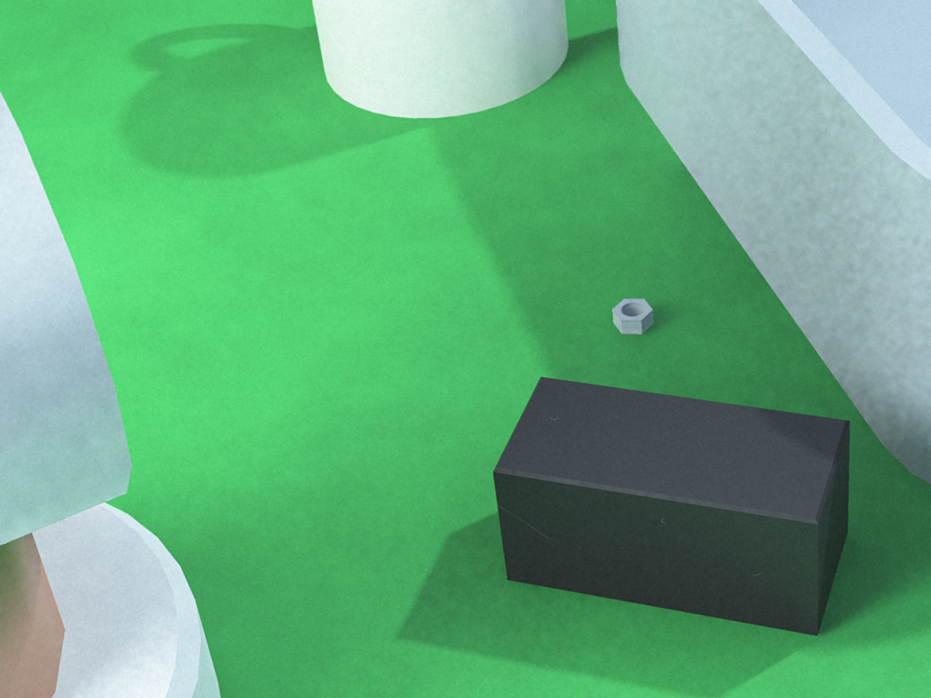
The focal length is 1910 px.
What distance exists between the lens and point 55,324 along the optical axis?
0.319m

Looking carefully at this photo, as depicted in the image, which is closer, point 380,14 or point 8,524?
point 8,524

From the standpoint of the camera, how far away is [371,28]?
61.2 cm

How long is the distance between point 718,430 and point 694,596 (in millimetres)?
38

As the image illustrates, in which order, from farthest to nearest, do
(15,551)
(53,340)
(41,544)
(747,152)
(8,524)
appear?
(747,152) > (41,544) > (15,551) > (8,524) > (53,340)

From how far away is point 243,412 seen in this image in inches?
20.32

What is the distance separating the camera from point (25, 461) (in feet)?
1.083

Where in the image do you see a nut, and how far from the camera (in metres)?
(633, 316), 0.522 metres

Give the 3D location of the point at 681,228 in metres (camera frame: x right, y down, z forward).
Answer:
(0.064, -0.036, 0.562)

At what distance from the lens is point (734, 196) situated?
54.6cm

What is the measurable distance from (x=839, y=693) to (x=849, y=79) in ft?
0.471

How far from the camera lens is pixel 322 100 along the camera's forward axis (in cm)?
64.3

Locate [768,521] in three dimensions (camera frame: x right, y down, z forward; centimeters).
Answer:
(6.6, 3.7, 41.3)

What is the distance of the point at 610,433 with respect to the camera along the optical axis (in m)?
0.437

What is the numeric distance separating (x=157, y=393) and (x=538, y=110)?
171 mm

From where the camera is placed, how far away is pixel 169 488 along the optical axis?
495mm

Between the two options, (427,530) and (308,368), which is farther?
(308,368)

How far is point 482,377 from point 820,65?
12.5cm
